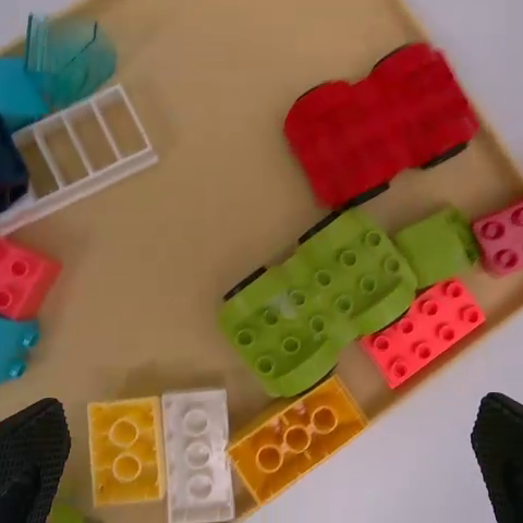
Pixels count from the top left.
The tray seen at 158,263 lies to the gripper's left.
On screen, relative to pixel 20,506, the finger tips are higher.
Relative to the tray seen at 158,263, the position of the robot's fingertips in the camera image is lower.
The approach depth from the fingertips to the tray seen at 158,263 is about 13.5 centimeters.
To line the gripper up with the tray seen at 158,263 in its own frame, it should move 6.1 centimeters left and 2.6 centimeters down.
